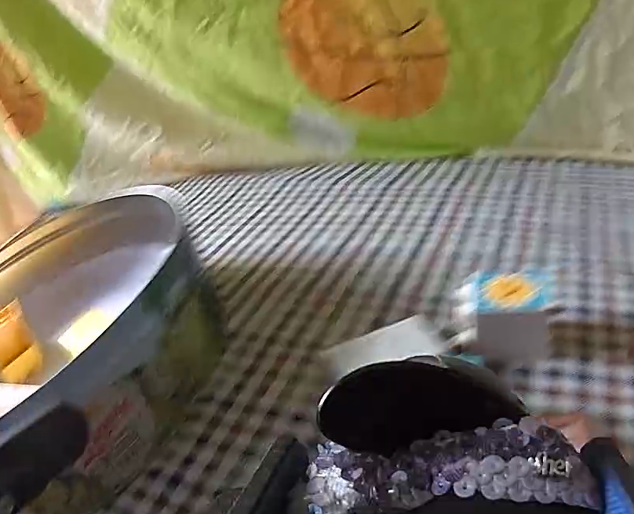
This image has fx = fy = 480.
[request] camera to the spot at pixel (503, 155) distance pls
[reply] It's about 428 mm away.
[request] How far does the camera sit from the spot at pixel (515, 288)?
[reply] Estimated at 208 mm.
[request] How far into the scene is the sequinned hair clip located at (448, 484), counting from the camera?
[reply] Roughly 88 mm from the viewpoint.
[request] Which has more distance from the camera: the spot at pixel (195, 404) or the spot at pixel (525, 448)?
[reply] The spot at pixel (195, 404) is further away.
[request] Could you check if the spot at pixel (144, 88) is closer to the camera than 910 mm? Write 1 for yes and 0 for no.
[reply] 1
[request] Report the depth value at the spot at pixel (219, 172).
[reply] About 565 mm.
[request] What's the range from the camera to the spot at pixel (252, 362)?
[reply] It's about 256 mm away.
